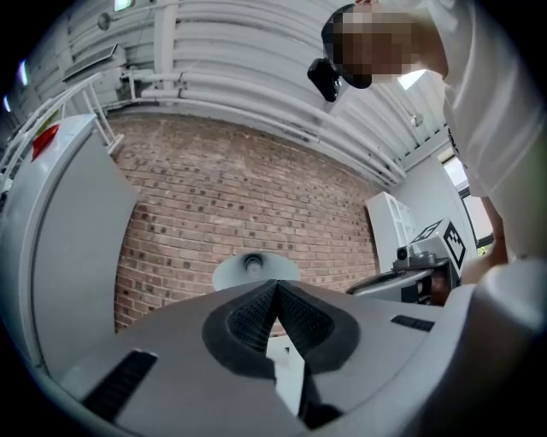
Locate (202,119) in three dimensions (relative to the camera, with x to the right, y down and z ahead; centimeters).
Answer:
(-74.7, -102.6, 104.3)

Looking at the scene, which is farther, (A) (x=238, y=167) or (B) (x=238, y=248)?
(A) (x=238, y=167)

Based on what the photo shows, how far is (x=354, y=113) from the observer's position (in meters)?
1.245

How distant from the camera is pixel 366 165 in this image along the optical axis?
1612mm

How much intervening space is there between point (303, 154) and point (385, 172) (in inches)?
58.49

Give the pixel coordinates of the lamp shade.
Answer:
[254, 268]

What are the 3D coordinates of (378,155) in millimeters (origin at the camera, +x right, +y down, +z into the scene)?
(1432, -853, 1391)

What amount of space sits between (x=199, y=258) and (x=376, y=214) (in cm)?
167.4

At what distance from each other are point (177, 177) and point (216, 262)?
0.646 meters

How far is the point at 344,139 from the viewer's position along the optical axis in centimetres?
131.6

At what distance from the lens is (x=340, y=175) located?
1484 millimetres

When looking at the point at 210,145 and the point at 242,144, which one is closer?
the point at 210,145

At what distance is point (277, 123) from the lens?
1.139m

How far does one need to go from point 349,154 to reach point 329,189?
0.722 m

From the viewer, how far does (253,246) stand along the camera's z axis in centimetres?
79.5

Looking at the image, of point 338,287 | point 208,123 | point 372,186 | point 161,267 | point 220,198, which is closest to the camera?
point 161,267

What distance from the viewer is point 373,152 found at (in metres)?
1.365

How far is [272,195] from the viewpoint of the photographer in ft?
3.247
